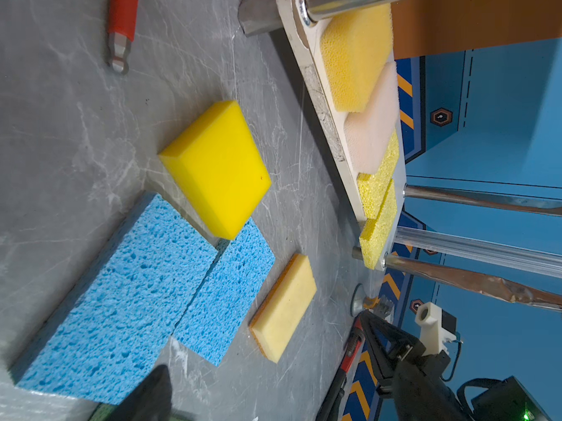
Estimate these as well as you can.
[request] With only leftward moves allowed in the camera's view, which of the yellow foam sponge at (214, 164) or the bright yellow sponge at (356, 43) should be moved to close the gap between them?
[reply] the bright yellow sponge
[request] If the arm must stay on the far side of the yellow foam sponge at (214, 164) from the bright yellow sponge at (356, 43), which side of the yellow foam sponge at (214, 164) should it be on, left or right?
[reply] left
